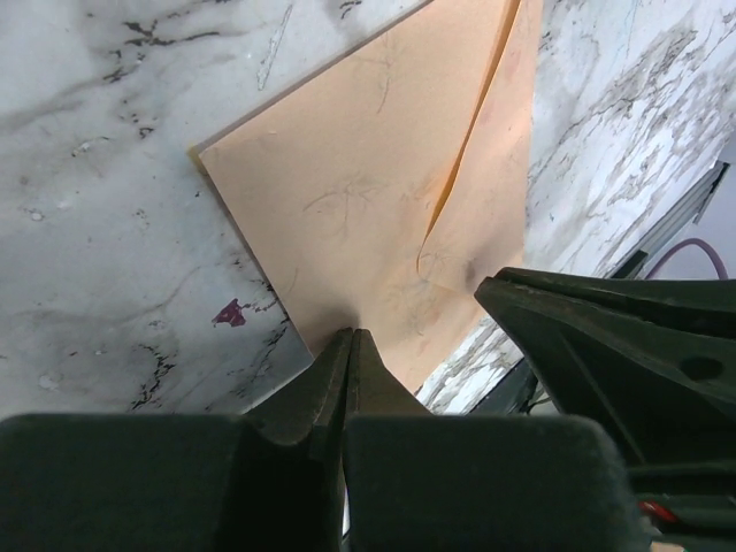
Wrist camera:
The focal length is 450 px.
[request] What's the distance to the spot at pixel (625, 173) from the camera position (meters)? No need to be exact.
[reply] Looks like 0.29 m.
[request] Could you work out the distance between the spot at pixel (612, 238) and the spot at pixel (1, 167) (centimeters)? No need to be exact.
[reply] About 38 cm, straight-line.
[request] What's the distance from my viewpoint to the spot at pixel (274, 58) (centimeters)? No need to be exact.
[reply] 8 cm or so.
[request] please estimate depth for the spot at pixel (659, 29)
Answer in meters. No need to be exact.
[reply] Roughly 0.21 m from the viewpoint.
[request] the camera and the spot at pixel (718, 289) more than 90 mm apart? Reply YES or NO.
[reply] YES.
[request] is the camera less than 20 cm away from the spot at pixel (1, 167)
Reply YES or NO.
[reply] YES.
